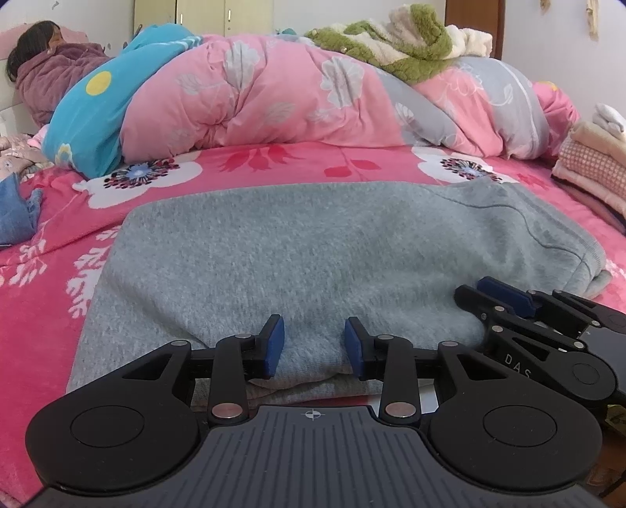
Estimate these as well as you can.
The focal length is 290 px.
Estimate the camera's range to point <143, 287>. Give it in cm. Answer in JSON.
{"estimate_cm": 17.3}
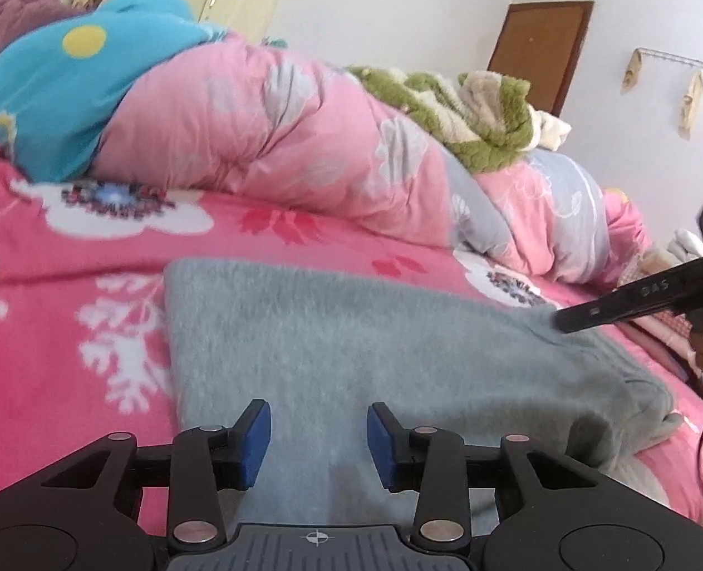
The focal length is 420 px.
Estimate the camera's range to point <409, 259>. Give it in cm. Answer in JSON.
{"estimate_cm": 59.3}
